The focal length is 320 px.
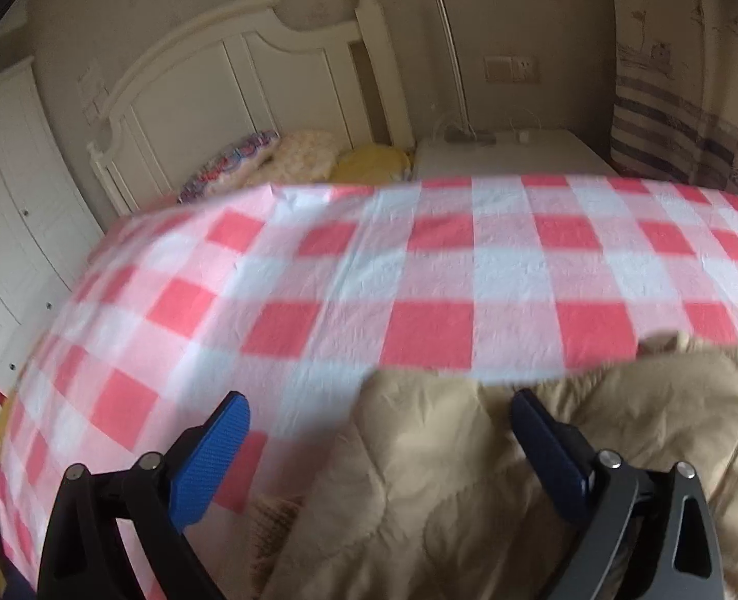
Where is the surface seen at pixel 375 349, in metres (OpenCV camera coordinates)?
(0.004, 0.033, 0.210)

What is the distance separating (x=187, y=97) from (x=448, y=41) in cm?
92.4

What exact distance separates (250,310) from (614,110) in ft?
3.033

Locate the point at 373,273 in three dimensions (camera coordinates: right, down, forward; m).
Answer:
(0.004, -0.022, 0.263)

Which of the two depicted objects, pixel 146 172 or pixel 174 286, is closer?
pixel 174 286

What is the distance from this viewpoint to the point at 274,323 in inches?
9.90

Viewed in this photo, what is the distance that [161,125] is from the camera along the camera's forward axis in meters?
0.945

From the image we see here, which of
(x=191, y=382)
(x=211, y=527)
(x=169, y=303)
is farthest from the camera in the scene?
(x=169, y=303)

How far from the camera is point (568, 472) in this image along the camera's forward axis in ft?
0.190

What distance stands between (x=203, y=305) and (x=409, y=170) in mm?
659

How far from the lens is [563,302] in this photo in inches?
7.55

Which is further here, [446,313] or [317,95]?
[317,95]

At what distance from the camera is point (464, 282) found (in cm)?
22.9

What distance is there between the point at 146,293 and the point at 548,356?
35.0cm

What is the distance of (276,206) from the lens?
0.368 meters

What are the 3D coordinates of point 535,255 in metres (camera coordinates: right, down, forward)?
(0.134, -0.036, 0.230)

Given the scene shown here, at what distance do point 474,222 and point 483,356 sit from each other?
0.146 m

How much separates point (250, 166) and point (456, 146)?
1.852ft

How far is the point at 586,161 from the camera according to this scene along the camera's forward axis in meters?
0.609

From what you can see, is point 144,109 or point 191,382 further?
point 144,109

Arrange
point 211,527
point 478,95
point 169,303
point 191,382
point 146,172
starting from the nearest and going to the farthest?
1. point 211,527
2. point 191,382
3. point 169,303
4. point 478,95
5. point 146,172

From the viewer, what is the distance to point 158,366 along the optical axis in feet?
0.734

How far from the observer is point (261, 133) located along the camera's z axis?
2.755 feet
